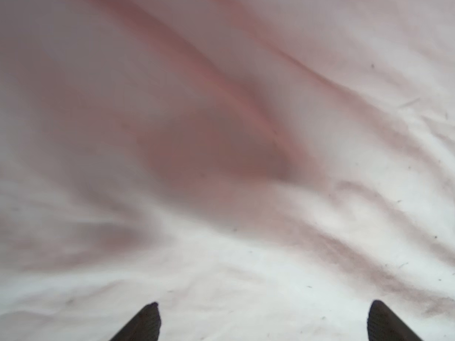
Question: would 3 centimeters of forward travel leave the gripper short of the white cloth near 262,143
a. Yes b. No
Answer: a. Yes

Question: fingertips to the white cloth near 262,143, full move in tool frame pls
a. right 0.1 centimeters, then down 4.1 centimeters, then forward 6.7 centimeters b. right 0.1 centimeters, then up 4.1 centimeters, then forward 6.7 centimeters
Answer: b. right 0.1 centimeters, then up 4.1 centimeters, then forward 6.7 centimeters

